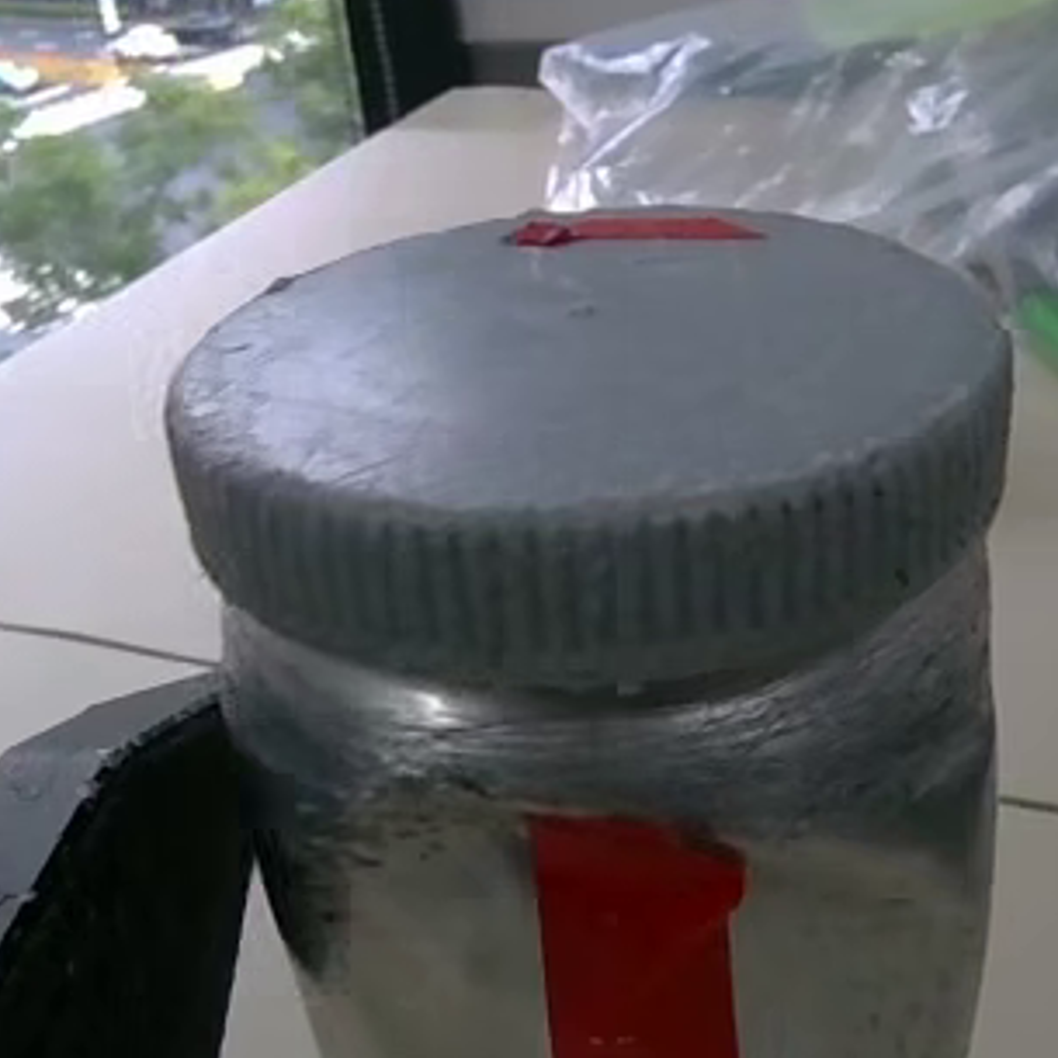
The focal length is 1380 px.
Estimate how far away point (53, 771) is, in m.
0.076
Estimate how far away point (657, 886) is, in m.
0.072
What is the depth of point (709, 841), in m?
0.070
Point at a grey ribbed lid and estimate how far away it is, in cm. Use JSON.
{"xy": [476, 459], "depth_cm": 6.6}
